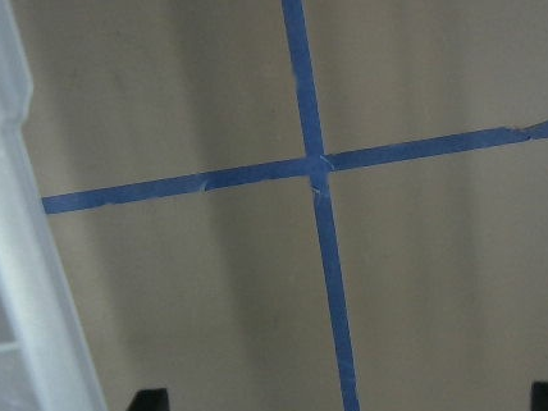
Query: I'd like the distance from the camera to the spot at (328, 392). In inches, please. Just the number.
Result: 14.6
Query: I'd like the distance from the camera to the spot at (375, 355). In inches, please. Just the number.
Result: 14.2
Query: I'd like the distance from the camera to the spot at (124, 374). In inches, please. Just the number.
Result: 14.4
Query: I'd like the distance from the camera to the spot at (523, 27). In inches, please. Just the number.
Result: 11.4
Query: I'd like the distance from the camera to the spot at (391, 137). In inches, please. Just the number.
Result: 12.3
Query: I'd like the distance from the camera to the spot at (144, 132). In inches, please. Just the number.
Result: 12.3
